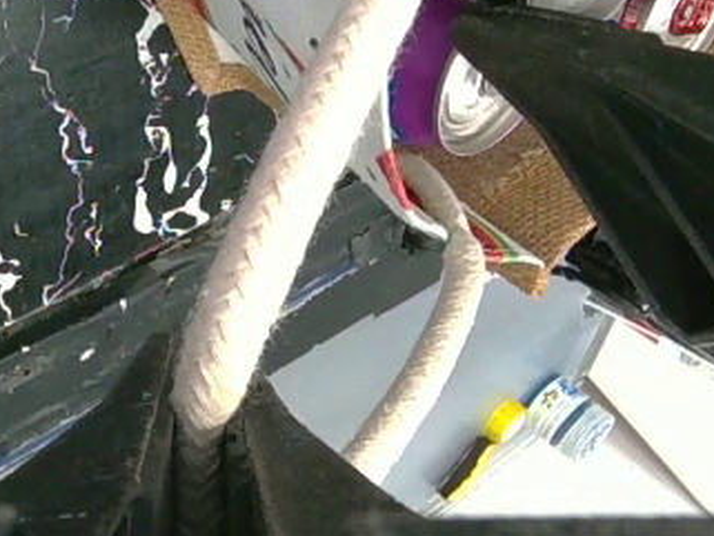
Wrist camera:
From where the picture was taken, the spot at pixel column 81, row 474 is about 82 mm away.
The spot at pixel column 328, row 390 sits 589 mm from the camera.
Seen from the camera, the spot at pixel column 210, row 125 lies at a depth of 352 mm.
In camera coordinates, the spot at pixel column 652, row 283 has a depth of 184 mm.
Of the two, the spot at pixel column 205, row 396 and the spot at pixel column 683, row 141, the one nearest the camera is the spot at pixel column 205, row 396.
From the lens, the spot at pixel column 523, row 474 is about 975 mm away.
